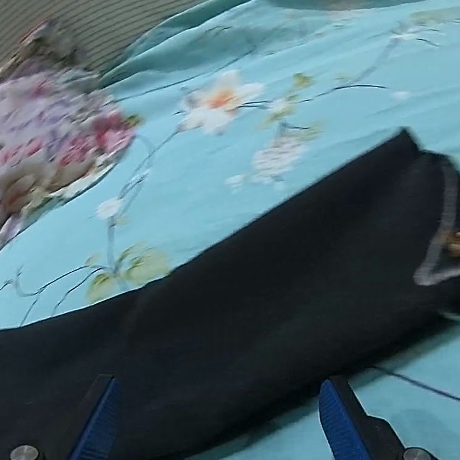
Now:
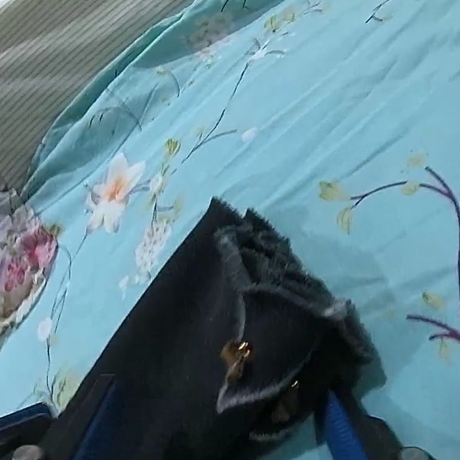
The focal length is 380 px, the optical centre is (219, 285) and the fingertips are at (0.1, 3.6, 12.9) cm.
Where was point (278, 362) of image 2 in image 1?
out of view
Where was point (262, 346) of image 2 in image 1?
out of view
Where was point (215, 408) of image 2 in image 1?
[415, 283]
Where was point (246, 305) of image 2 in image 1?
[458, 208]
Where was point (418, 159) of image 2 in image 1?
out of view
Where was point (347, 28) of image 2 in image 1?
out of view
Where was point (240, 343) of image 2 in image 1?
[456, 232]
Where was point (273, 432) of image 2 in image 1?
out of view
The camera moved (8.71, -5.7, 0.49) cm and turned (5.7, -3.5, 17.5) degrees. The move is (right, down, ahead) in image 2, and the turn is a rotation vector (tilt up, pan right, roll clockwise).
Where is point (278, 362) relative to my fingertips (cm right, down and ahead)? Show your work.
Same point in image 1: out of view, so can't triangulate
Estimated depth ≈ 11.1 cm
Right of the camera = (x - centre x) × depth / focal length = (278 - 219) × 11.1 / 380 = 1.7 cm
Down from the camera = (y - centre y) × depth / focal length = (362 - 285) × 11.1 / 380 = 2.2 cm
Offset = (right, down, depth) - fingertips = (1.7, 2.2, 11.1) - (0.1, 3.6, 12.9) = (1.6, -1.4, -1.8) cm
Would the fingertips close on that exact spot? maybe
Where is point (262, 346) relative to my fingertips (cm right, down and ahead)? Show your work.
Same point in image 1: out of view, so can't triangulate
Estimated depth ≈ 11.4 cm
Right of the camera = (x - centre x) × depth / focal length = (262 - 219) × 11.4 / 380 = 1.3 cm
Down from the camera = (y - centre y) × depth / focal length = (346 - 285) × 11.4 / 380 = 1.8 cm
Offset = (right, down, depth) - fingertips = (1.3, 1.8, 11.4) - (0.1, 3.6, 12.9) = (1.2, -1.8, -1.5) cm
Would the fingertips close on that exact spot? no
